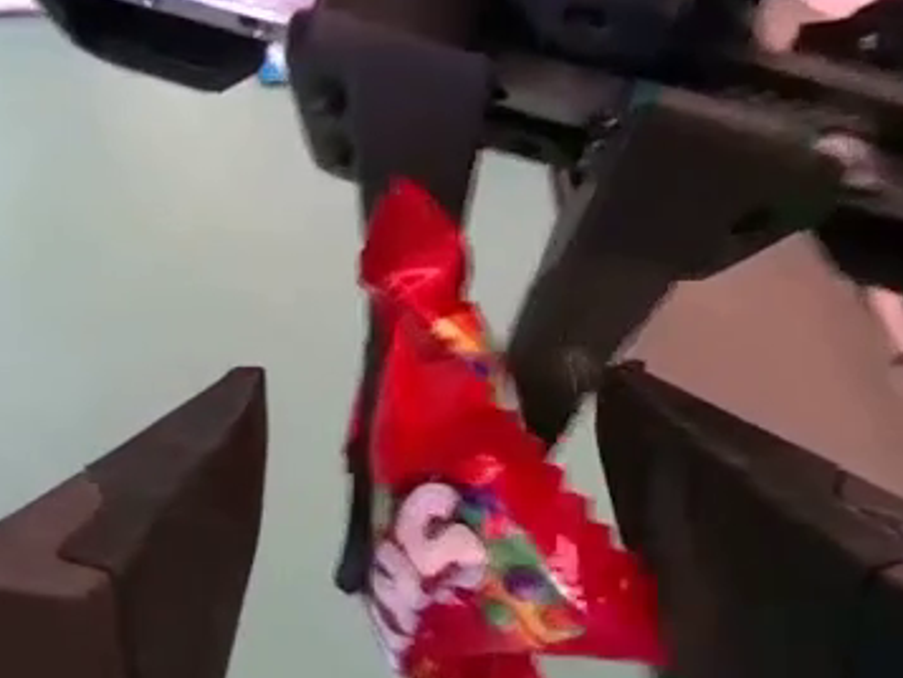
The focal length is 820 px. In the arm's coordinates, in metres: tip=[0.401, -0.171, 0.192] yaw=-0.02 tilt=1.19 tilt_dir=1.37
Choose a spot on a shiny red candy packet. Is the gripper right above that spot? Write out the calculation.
Shiny red candy packet: pixel (469, 530)
Going straight down, the gripper lands at: (436, 400)
Gap right in the picture ~ 0.000 m
Gap up in the picture ~ -0.020 m
Picture right, in the arm's axes = (cos(yaw), sin(yaw)) = (cos(-0.02), sin(-0.02)) = (1.000, -0.020)
Picture up, in the arm's axes = (-sin(yaw), cos(yaw)) = (0.020, 1.000)
Move = gap right * picture right + gap up * picture up = 0.000 * (1.000, -0.020) + (-0.020) * (0.020, 1.000) = (0.000, -0.020) m
Target = tip + move = (0.401, -0.171) + (0.000, -0.020) = (0.401, -0.191) m
Distance to move = sqrt(0.000**2 + (-0.020)**2) = 0.02000 m
Lined up (within 0.02 m)? 0.02000 >= 0.02, so no
